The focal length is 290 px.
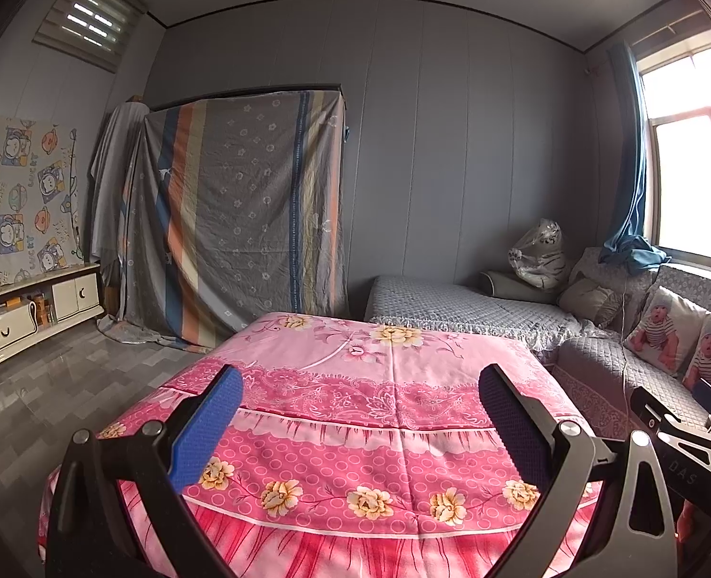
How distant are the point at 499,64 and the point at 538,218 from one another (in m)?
1.369

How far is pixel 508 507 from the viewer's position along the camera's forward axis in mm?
215

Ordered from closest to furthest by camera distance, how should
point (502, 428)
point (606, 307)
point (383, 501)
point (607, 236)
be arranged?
point (502, 428)
point (383, 501)
point (606, 307)
point (607, 236)

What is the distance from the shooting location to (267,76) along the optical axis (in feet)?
5.929

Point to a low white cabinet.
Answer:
(30, 316)

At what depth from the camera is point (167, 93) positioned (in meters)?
1.824

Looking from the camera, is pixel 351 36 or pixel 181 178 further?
pixel 351 36

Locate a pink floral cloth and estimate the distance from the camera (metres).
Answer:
(363, 402), 0.438 metres

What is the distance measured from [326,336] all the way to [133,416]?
17.75 inches

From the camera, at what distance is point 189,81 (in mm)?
1801

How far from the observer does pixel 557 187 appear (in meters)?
1.870

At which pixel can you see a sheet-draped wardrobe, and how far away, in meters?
(239, 212), 1.569 meters

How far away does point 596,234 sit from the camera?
6.070 ft

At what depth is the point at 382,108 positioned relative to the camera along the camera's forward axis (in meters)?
1.858

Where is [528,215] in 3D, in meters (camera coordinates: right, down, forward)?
(1.349, -0.568, 1.956)

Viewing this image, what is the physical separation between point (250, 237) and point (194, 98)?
1118 mm

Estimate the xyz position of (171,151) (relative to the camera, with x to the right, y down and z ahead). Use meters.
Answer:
(-1.229, -0.898, 1.498)

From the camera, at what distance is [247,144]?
148.3 cm

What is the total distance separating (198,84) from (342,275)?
7.019ft

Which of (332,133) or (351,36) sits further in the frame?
(351,36)
